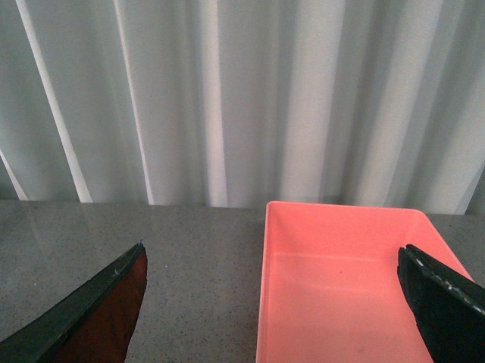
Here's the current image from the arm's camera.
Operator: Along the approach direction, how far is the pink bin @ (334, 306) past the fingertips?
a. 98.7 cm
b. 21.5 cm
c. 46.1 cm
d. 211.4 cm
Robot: b
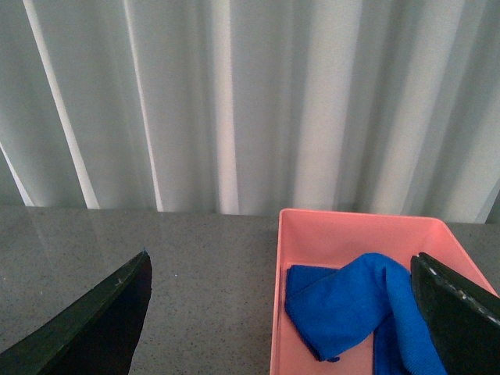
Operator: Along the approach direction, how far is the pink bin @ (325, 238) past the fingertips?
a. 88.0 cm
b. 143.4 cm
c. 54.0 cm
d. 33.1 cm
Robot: d
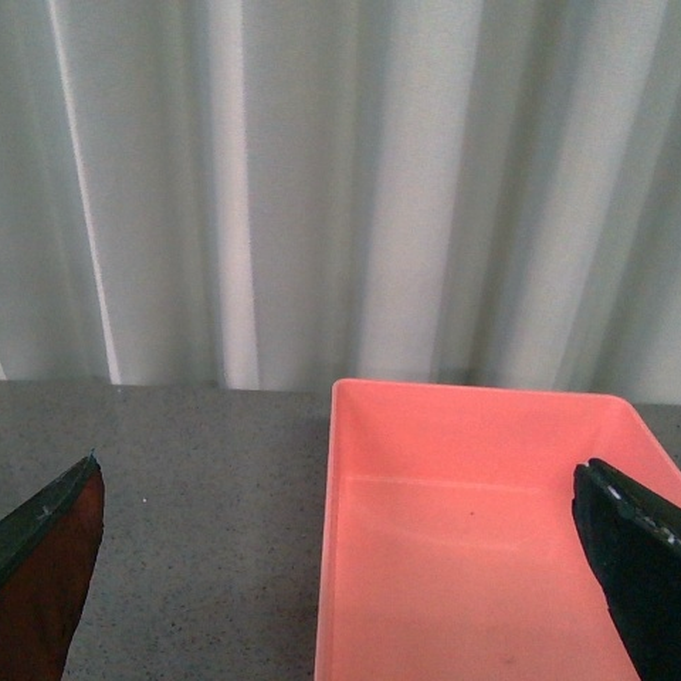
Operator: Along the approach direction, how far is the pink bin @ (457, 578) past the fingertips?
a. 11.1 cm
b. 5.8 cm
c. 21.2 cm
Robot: c
